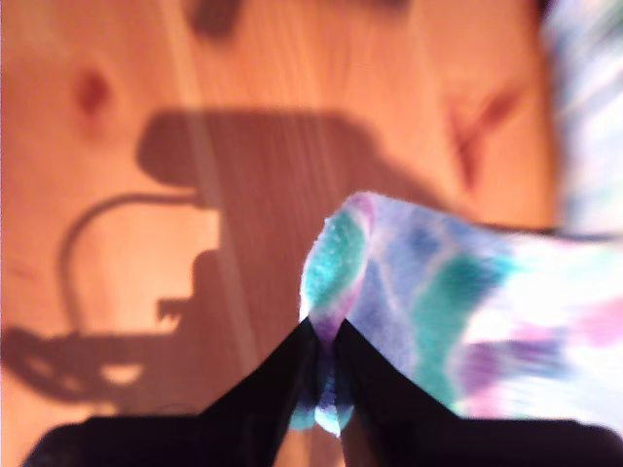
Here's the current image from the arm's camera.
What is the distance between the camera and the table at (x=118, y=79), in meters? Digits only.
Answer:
0.172
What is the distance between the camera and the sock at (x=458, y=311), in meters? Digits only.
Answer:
0.147
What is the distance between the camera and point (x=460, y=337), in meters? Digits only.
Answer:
0.146
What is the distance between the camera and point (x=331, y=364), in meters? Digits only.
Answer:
0.115
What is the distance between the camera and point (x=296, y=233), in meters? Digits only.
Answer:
0.173
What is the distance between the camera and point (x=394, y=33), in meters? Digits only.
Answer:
0.181
